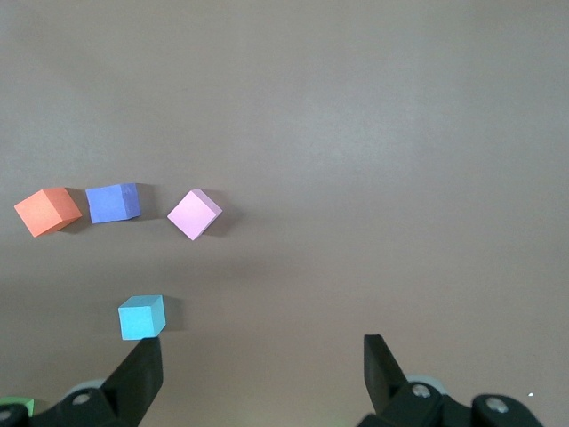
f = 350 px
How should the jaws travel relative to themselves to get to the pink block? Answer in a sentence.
Reaching the pink block means the fingers travel 134 mm left, 18 mm up and 412 mm forward.
